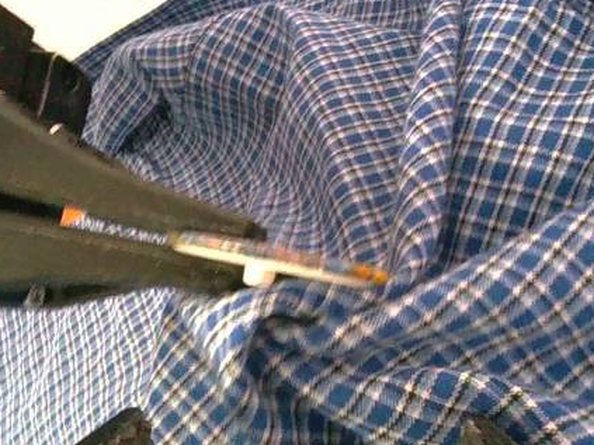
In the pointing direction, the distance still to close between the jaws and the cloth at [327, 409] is 0.5cm.
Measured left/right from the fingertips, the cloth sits 0.4cm right.
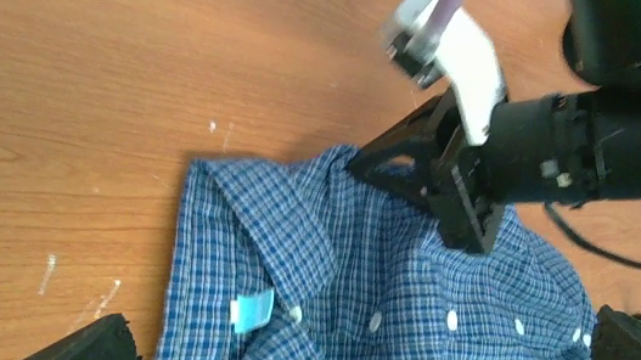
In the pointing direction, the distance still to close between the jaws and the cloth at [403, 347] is 13.4cm.
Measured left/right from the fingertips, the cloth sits 2.5cm right.
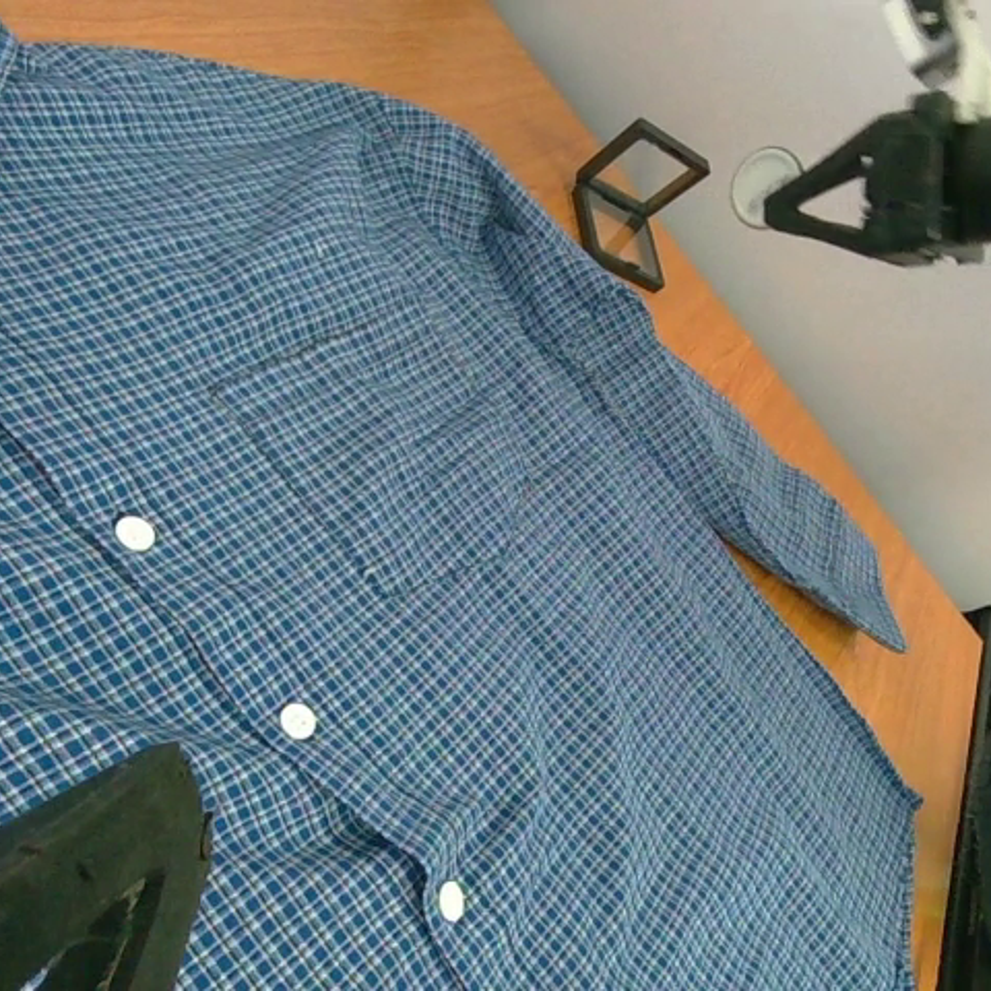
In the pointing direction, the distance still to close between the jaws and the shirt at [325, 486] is 22.6cm.
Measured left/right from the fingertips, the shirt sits 10.5cm left.
